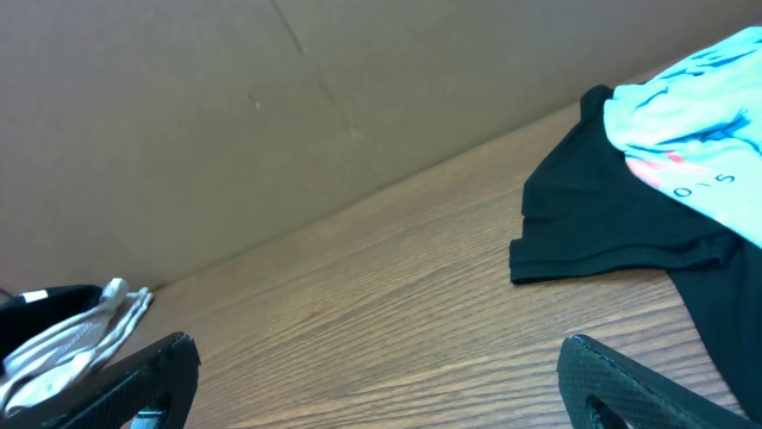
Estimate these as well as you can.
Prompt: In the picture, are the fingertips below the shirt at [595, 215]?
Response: Yes

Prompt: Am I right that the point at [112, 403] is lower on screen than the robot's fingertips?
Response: Yes

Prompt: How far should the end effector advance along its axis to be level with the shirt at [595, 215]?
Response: About 23.7 cm

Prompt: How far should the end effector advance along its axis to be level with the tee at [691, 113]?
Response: About 28.9 cm

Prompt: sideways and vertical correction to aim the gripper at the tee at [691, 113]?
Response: Right by 28.7 cm; up by 0.8 cm

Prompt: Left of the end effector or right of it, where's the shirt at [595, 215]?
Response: Right

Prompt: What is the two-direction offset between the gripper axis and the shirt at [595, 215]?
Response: Right by 19.1 cm; down by 7.1 cm

